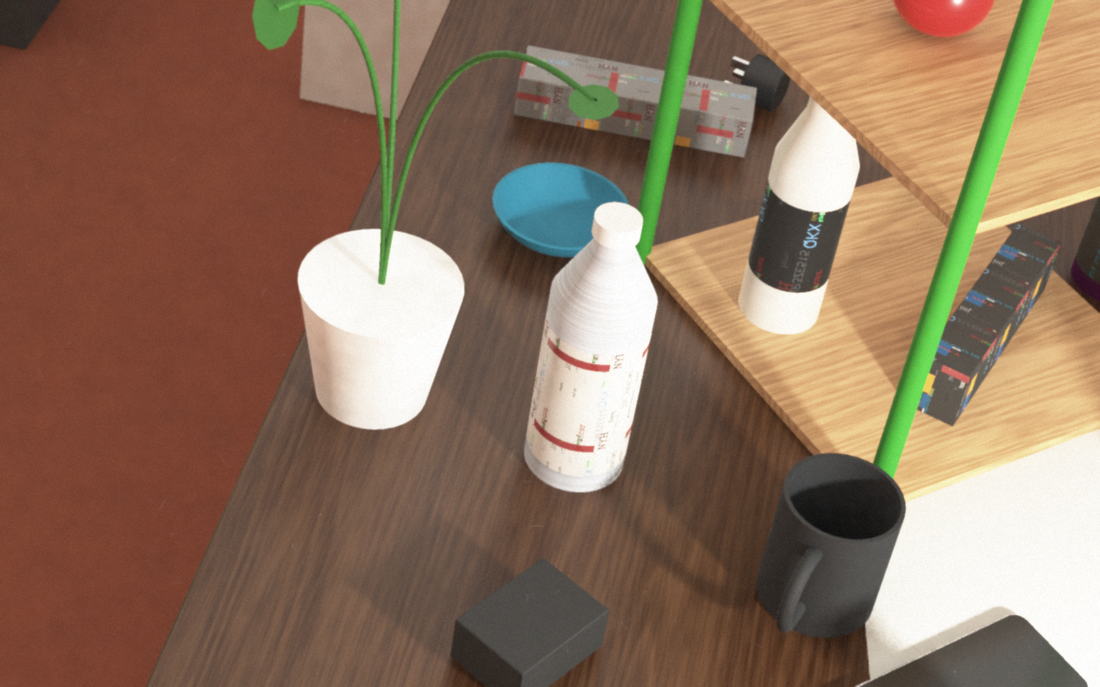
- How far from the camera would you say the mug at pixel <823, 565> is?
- Around 131 centimeters.
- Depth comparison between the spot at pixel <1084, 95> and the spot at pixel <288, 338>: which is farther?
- The spot at pixel <288, 338>.
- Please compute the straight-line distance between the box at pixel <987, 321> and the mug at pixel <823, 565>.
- Around 30 centimeters.
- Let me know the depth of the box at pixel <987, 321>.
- Around 152 centimeters.
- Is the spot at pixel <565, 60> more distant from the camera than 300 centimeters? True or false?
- False.
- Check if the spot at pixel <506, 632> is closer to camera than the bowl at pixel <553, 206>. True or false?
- True.
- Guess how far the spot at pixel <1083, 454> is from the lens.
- Around 151 centimeters.
